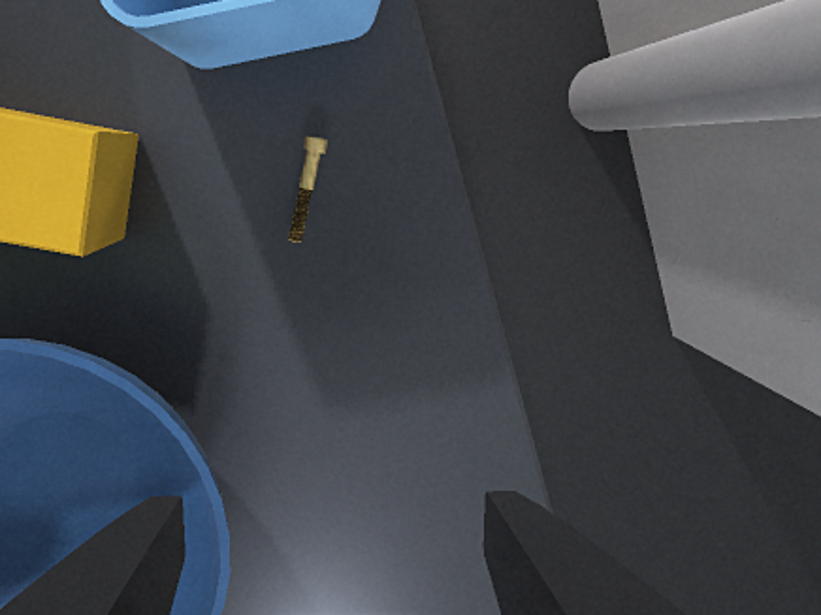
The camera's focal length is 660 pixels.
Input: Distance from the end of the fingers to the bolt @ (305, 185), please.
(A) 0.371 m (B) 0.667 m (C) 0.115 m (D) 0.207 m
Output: (C) 0.115 m
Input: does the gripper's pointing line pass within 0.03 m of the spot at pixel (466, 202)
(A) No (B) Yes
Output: (A) No
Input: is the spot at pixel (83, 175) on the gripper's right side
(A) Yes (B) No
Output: (B) No
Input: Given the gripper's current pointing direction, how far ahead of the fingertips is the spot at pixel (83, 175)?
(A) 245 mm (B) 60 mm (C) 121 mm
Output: (B) 60 mm
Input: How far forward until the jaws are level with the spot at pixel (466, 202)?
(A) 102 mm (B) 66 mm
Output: (A) 102 mm
